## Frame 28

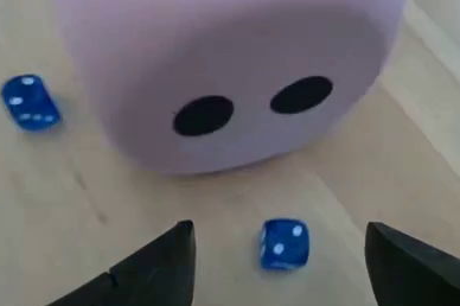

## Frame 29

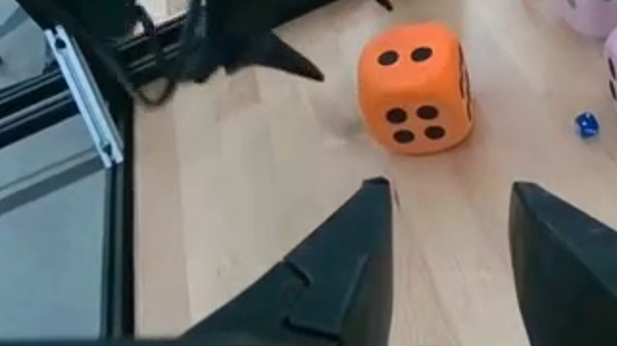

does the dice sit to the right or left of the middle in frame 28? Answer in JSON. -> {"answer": "left"}
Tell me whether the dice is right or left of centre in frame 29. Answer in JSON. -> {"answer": "right"}
